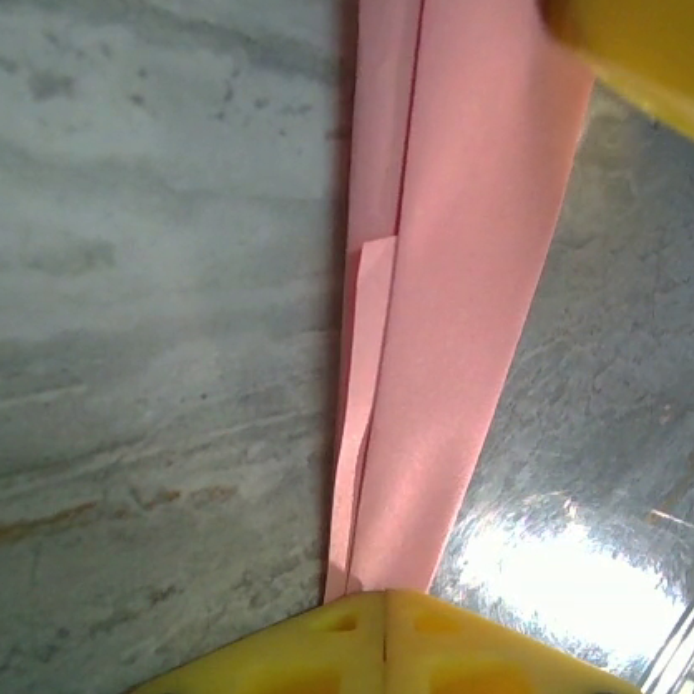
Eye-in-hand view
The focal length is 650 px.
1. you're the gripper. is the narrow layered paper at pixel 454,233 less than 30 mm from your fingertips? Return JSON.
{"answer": false}
